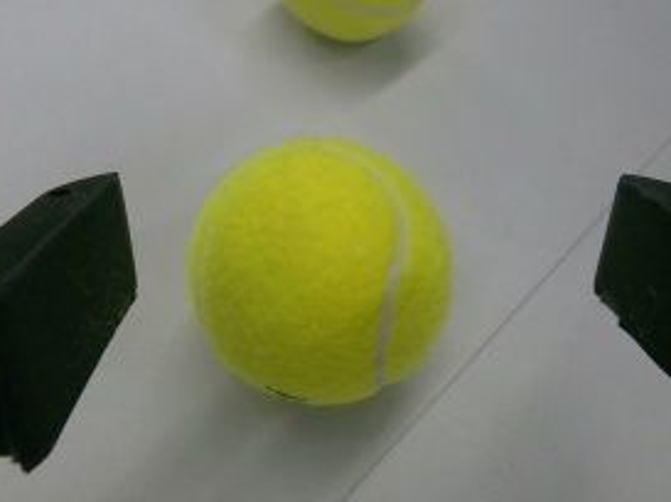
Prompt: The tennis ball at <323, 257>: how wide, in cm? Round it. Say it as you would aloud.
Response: six centimetres

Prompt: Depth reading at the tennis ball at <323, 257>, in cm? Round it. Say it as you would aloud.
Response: eleven centimetres

